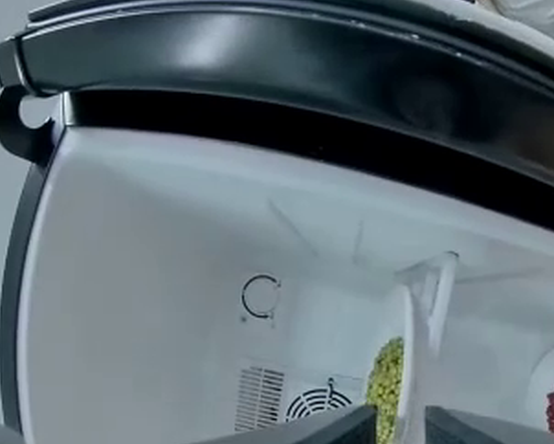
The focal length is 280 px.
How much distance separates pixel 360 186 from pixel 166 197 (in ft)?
0.37

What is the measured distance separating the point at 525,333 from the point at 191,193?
0.36m

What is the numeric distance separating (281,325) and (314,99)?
25.7 cm

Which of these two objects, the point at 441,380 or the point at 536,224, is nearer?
the point at 536,224

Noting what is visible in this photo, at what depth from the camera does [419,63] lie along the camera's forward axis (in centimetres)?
6.3

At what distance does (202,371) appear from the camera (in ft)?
0.91

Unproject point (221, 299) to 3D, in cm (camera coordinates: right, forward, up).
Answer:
(-6.1, 29.9, -7.9)

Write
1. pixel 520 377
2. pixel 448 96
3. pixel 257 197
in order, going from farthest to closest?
pixel 520 377, pixel 257 197, pixel 448 96

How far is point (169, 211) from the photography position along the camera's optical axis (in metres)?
0.19

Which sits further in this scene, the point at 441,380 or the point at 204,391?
the point at 204,391

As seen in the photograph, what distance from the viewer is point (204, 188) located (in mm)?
136

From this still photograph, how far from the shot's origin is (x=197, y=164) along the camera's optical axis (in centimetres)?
11.5

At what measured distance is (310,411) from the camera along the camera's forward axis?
9.89 inches

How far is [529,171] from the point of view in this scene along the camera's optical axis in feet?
0.20

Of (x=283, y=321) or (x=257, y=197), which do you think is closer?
(x=257, y=197)

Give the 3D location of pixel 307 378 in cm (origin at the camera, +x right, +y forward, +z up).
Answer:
(2.2, 27.2, -16.6)

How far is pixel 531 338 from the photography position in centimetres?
21.0

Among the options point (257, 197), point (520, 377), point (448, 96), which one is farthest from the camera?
point (520, 377)

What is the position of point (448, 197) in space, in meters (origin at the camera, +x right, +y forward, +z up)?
(0.060, 0.088, 0.011)

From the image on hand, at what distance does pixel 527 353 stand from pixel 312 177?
1.090 ft

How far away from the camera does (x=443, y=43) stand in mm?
57

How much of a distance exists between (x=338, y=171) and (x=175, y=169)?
0.224ft
